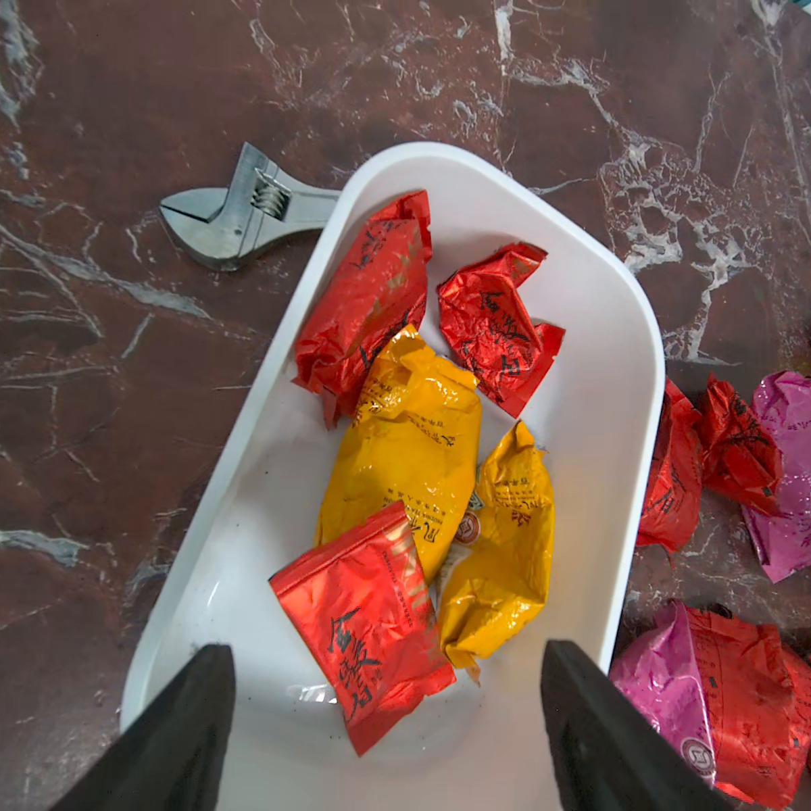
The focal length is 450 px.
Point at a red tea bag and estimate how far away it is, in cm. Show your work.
Pixel: (354, 593)
Edges: (317, 660), (431, 602)
Size in the image = sqrt((431 - 317)^2 + (660 - 602)^2) = 128 px
Physical size: about 4.9 cm
Distance = focal length * physical size / size in the image = 450 * 4.9 / 128 = 17.2 cm
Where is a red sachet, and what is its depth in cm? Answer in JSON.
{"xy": [376, 294], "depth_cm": 17.5}
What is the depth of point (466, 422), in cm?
21.1
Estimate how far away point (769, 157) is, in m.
0.375
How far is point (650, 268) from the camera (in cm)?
30.9
